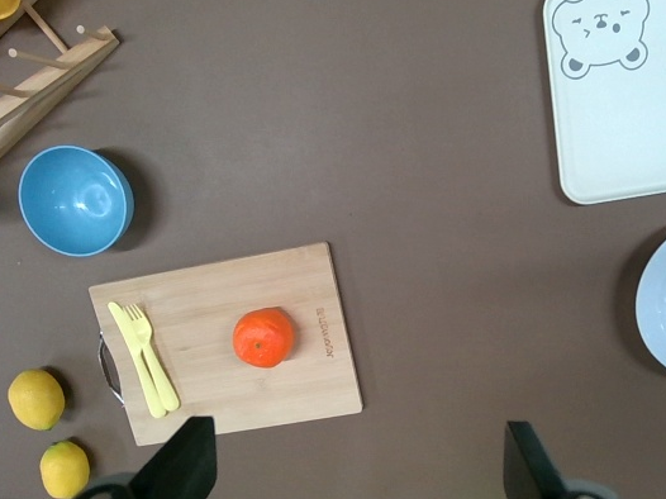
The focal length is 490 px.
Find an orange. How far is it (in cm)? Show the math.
Pixel: (265, 332)
Endpoints: (233, 338), (294, 338)
Size in pixels = 294 − 233 = 61 px
Physical size ≈ 7.4 cm
Distance = focal length × physical size ÷ size in pixels = 490 × 7.4 ÷ 61 = 59.4 cm
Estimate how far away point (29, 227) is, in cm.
59.9
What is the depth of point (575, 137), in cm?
60.9
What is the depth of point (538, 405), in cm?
67.8
